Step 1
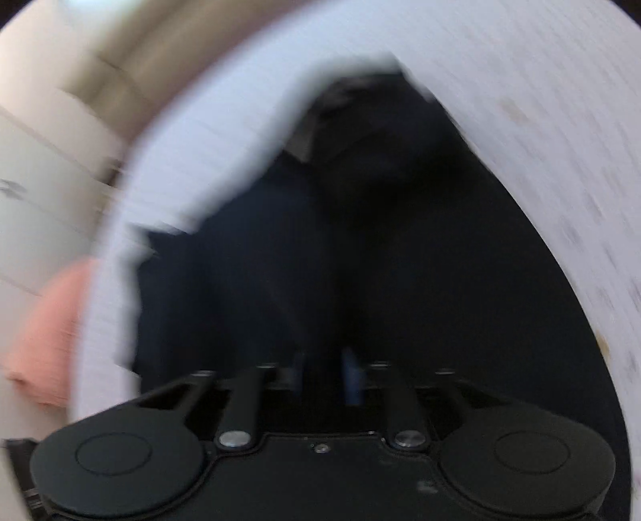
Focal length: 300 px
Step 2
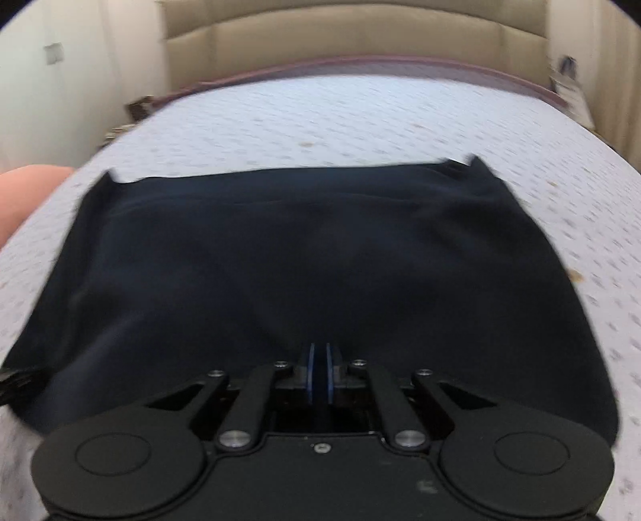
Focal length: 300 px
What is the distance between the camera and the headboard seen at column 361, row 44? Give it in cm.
Roughly 94.5 cm.
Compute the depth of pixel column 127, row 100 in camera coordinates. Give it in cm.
Roughly 134.6 cm.
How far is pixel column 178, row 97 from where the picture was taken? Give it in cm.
Roughly 107.9 cm.
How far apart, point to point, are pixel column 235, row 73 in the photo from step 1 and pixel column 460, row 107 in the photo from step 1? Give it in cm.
Roughly 85.4 cm.
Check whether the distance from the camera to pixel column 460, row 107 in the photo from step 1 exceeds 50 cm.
No.
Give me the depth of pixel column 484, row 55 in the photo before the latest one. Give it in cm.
Roughly 30.6 cm.
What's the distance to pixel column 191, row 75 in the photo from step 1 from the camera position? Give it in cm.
Roughly 100.9 cm.
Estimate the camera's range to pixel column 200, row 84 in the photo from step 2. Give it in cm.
Roughly 105.9 cm.
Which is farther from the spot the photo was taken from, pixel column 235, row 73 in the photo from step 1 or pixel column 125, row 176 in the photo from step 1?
Pixel column 125, row 176 in the photo from step 1.
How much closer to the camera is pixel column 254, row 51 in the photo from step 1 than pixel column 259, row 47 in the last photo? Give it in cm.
13.9 cm.
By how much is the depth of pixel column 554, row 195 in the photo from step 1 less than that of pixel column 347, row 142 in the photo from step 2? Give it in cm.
26.5 cm.
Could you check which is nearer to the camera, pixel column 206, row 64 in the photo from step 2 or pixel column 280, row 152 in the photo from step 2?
Pixel column 280, row 152 in the photo from step 2.
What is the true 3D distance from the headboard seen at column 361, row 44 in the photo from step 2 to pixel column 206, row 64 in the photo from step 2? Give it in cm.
Roughly 70.3 cm.
